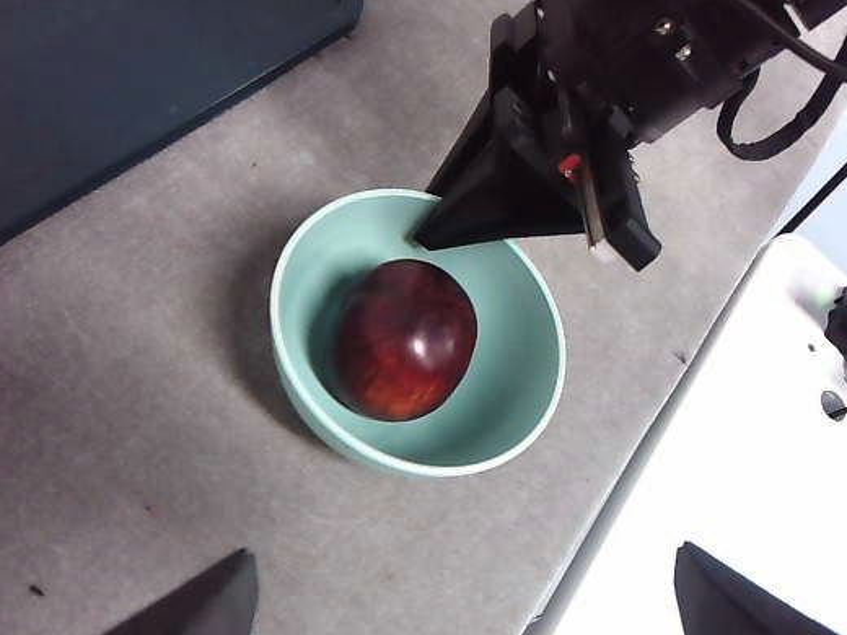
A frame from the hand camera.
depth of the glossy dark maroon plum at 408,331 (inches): 11
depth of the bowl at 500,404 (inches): 12
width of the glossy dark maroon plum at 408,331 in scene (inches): 2
